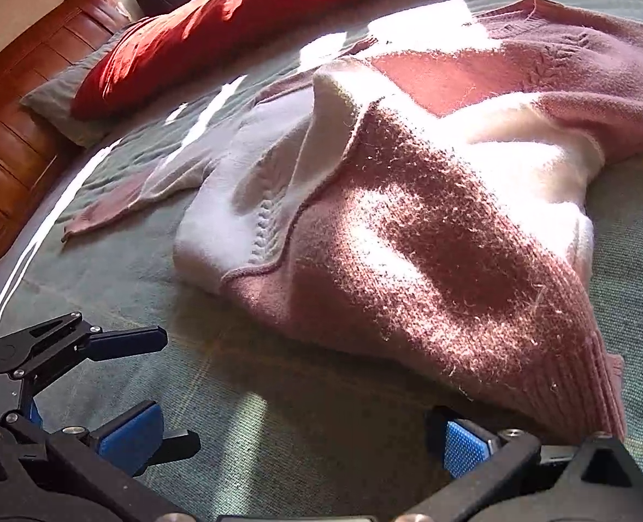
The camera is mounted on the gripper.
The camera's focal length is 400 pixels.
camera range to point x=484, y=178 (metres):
0.128
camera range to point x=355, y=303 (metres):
0.153
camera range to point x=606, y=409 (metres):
0.103
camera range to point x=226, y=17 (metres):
0.716
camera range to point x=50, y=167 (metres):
1.222
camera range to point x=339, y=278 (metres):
0.159
